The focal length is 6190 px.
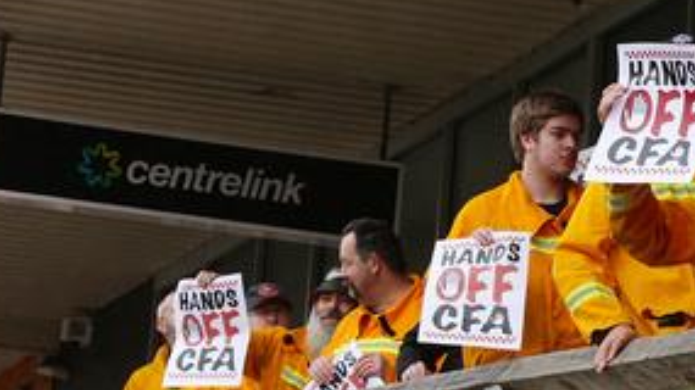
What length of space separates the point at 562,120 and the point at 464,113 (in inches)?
549

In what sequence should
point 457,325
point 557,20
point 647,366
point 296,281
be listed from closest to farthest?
point 647,366 → point 457,325 → point 557,20 → point 296,281

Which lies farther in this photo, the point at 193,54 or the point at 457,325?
the point at 193,54

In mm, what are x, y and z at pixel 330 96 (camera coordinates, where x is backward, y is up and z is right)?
(-33654, 536, -93)

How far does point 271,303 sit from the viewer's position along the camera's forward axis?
25343mm

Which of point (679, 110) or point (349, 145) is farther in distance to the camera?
point (349, 145)

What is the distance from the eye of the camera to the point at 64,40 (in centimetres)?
3181

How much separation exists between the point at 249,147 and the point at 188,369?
25.1ft

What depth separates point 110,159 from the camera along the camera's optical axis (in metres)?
30.6

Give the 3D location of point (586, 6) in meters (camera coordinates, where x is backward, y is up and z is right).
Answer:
(-30.01, 0.92, 1.16)

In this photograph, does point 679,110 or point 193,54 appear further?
point 193,54

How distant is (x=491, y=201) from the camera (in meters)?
20.2

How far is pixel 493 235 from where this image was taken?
18.8 meters

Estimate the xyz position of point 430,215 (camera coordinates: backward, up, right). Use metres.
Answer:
(-34.28, -0.11, 0.46)

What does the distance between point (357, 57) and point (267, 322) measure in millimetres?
6763

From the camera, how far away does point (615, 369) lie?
1608 cm

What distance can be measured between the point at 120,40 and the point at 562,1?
110 inches

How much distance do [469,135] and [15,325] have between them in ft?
47.3

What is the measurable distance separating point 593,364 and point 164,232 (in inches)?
960

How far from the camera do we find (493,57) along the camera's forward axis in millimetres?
31898

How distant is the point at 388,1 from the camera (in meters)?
30.0

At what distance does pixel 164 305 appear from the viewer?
24.9m

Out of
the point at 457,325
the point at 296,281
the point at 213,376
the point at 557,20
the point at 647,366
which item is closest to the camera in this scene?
the point at 647,366
